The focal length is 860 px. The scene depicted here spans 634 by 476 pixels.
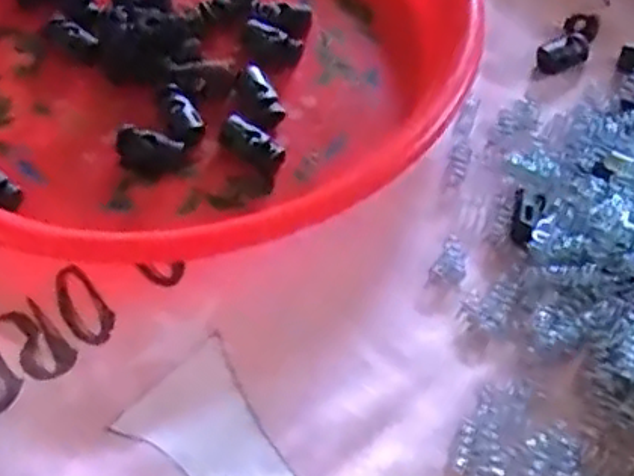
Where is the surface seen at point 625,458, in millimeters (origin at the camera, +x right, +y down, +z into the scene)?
(94, 67, 267)

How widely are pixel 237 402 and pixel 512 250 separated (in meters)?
0.11

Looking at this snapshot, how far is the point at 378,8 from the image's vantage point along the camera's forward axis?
38.9 cm

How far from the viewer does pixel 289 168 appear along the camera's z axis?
0.33 metres

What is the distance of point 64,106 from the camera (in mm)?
348

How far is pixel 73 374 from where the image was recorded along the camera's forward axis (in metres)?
0.28

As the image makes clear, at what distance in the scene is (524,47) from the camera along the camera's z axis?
1.238ft

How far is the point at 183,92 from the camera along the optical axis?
13.73 inches

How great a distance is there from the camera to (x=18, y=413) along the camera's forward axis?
27.1 cm

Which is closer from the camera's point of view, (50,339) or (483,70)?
(50,339)

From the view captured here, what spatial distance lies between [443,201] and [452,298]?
43 mm

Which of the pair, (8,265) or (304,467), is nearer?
(304,467)

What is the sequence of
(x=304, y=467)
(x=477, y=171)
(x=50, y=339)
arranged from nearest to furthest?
1. (x=304, y=467)
2. (x=50, y=339)
3. (x=477, y=171)

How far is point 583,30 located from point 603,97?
4.1 centimetres

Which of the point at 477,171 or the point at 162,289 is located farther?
the point at 477,171

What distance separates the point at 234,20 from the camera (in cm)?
37.0

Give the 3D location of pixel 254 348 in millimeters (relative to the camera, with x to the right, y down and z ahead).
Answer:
(-21, 38, 292)

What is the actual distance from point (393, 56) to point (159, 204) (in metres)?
0.12

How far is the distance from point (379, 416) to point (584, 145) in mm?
137

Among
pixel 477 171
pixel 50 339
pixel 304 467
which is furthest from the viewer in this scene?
pixel 477 171

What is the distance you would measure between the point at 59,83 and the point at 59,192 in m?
0.06

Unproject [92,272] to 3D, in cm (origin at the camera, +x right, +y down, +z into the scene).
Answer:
(-8.1, 1.3, 30.7)

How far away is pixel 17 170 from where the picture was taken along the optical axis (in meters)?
0.33
